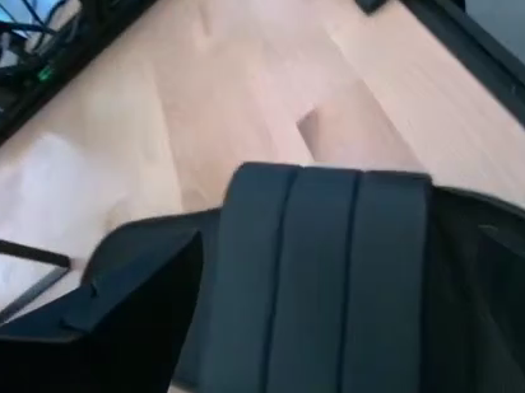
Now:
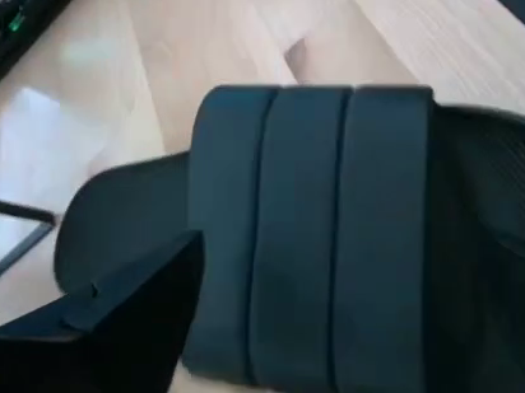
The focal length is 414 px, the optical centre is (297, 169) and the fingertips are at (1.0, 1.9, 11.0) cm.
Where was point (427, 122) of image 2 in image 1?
[423, 207]
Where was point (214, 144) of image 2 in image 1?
[242, 214]
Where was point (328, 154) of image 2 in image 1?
[337, 229]
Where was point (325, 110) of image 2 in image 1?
[340, 188]
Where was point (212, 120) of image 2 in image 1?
[241, 191]
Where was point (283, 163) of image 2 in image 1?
[298, 234]
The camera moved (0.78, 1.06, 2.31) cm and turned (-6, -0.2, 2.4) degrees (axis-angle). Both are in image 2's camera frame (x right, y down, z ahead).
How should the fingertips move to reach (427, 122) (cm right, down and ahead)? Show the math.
In image 1: (423, 207)
Lens distortion: small
Without the rotation = (423, 207) rotated by (6, 0.2, -2.4) degrees = (425, 158)
Disparity in y = 158 − 122 = 36 px
Pixels from centre = 158 − 169 = -11 px
Depth = (focal length × move down − pixels from centre × move ahead) ÷ disparity = (414 × 1.06 − (-11) × 2.31) ÷ 36 = (438.84 − (-25.41)) ÷ 36 = 464.25 ÷ 36 = 12.9 cm
Right of the camera = (x − centre x) × depth ÷ focal length = (427 − 297) × 12.9 ÷ 414 = 4.1 cm
Down from the camera = (y − centre y) × depth ÷ focal length = (122 − 169) × 12.9 ÷ 414 = -1.5 cm
From the fingertips = (right, down, depth) − fingertips = (4.1, -1.5, 12.9) − (1.0, 1.9, 11.0) = (3.1, -3.4, 1.9) cm
If I closed now, would that point be between the fingertips? no
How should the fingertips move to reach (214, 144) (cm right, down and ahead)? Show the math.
In image 1: (242, 214)
Lens distortion: small
Without the rotation = (242, 214) rotated by (6, 0.2, -2.4) degrees = (245, 173)
Disparity in x = 245 − 214 = 31 px
Pixels from centre = 245 − 297 = -52 px
Depth = (focal length × move right − pixels from centre × move ahead) ÷ disparity = (414 × 0.78 − (-52) × 2.31) ÷ 31 = (322.92 − (-120.12)) ÷ 31 = 443.04 ÷ 31 = 14.3 cm
Right of the camera = (x − centre x) × depth ÷ focal length = (214 − 297) × 14.3 ÷ 414 = -2.9 cm
Down from the camera = (y − centre y) × depth ÷ focal length = (144 − 169) × 14.3 ÷ 414 = -0.9 cm
From the fingertips = (right, down, depth) − fingertips = (-2.9, -0.9, 14.3) − (1.0, 1.9, 11.0) = (-3.9, -2.8, 3.3) cm
If I closed now, would that point be between the fingertips? no
